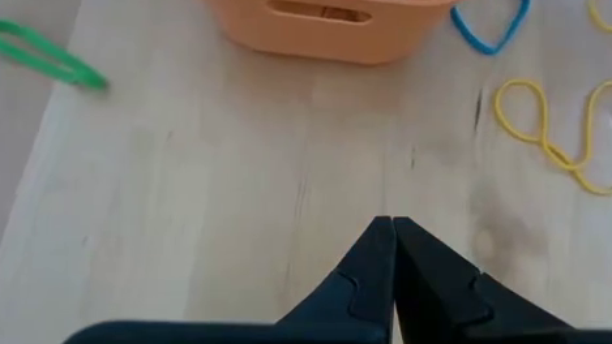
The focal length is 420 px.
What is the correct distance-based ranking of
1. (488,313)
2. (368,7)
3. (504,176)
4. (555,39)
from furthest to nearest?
(555,39) → (504,176) → (368,7) → (488,313)

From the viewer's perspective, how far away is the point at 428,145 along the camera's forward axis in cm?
23.5

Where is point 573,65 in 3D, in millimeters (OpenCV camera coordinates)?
(168, -67, 250)

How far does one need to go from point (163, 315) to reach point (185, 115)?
0.10 metres

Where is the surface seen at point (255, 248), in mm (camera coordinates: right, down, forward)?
(-26, 39, 220)

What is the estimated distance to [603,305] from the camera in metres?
0.22

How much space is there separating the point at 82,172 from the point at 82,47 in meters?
0.07

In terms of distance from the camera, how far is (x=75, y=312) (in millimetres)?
211

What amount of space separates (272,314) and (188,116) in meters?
0.11

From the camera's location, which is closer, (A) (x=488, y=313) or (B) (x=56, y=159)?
(A) (x=488, y=313)

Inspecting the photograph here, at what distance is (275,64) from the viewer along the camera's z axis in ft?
0.80

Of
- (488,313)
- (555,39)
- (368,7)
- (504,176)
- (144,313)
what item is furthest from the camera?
(555,39)

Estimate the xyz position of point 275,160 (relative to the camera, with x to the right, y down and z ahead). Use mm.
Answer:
(-16, -6, 231)

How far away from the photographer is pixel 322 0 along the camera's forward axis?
0.17 meters

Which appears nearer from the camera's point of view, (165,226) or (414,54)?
(165,226)

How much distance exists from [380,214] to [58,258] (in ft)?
0.53

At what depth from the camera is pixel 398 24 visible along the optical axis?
185 millimetres

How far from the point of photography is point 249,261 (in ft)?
0.72

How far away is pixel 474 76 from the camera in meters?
0.25

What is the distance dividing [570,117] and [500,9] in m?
0.08

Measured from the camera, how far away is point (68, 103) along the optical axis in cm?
23.6

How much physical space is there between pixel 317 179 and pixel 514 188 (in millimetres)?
112
